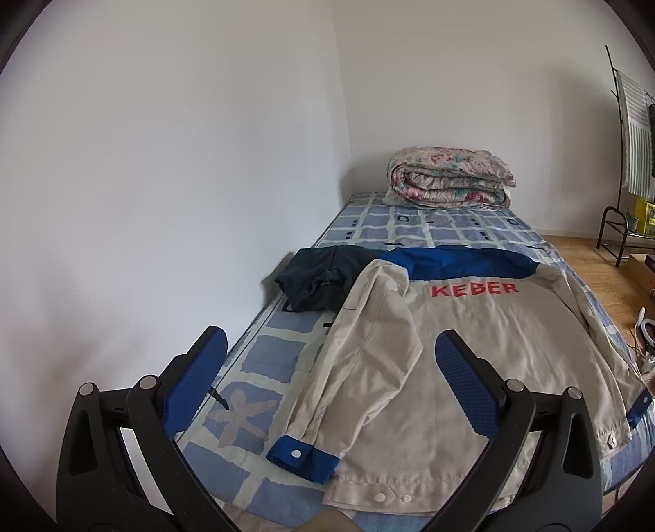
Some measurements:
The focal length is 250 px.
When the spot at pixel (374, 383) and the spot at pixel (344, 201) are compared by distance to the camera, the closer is the spot at pixel (374, 383).
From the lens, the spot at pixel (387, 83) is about 146 centimetres away.
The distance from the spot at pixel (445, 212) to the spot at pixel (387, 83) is 106 centimetres.
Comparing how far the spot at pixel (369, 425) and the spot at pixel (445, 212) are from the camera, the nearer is the spot at pixel (369, 425).
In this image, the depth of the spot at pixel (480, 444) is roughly 25 centimetres.
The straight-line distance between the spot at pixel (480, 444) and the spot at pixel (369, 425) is 18 centimetres.
